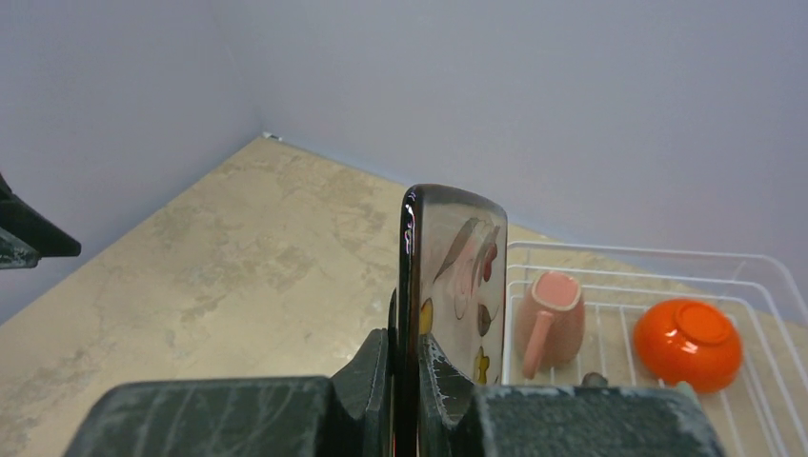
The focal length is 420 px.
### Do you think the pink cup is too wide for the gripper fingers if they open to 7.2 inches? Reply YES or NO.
NO.

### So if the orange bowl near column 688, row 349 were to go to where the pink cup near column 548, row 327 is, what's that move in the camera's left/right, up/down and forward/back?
Left by 6.0 inches, up by 1.0 inches and back by 0.1 inches.

